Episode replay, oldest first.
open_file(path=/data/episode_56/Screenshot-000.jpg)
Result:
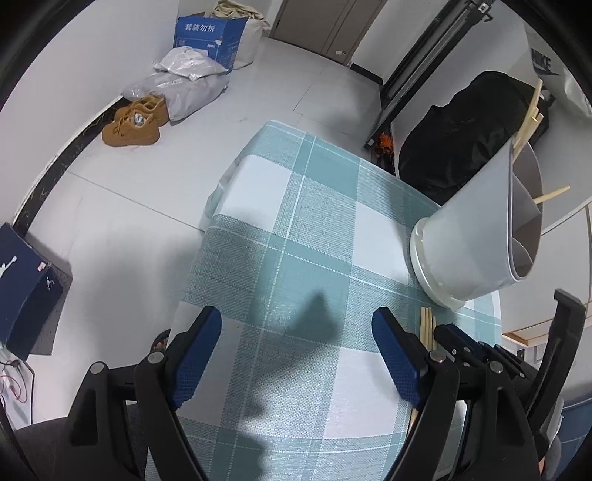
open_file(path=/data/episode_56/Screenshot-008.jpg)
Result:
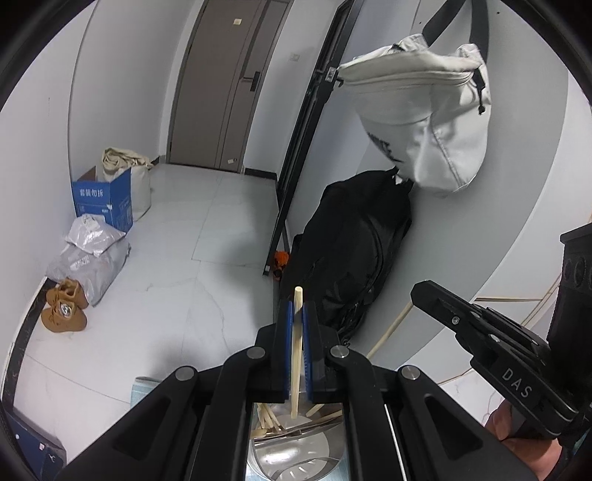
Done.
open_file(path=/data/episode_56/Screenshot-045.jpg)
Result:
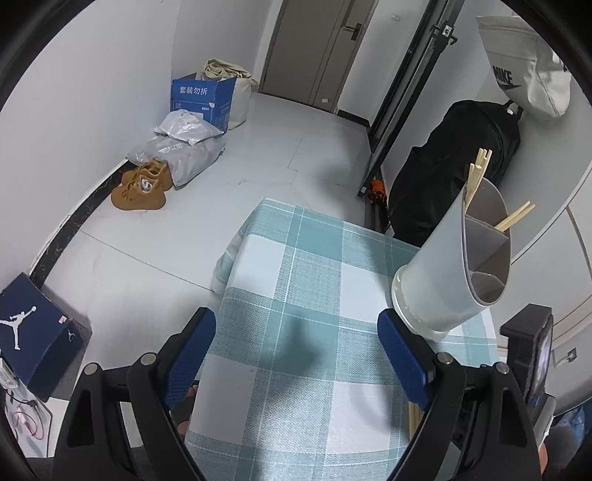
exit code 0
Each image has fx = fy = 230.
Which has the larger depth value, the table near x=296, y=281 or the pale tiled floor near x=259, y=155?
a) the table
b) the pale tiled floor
b)
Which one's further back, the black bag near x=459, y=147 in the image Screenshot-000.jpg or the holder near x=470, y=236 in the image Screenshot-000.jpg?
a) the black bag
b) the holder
a)
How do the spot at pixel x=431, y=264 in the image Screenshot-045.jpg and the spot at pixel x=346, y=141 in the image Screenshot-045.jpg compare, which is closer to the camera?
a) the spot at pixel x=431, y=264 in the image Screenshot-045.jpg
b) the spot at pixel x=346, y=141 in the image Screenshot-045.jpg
a)
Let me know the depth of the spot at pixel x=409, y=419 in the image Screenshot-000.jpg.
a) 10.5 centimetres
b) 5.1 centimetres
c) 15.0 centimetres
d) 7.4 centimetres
c)
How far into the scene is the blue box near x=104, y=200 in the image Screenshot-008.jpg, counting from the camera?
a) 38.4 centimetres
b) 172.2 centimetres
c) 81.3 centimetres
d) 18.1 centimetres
c)
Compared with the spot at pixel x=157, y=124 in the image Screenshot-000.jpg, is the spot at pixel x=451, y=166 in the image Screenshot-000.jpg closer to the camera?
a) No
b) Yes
b)
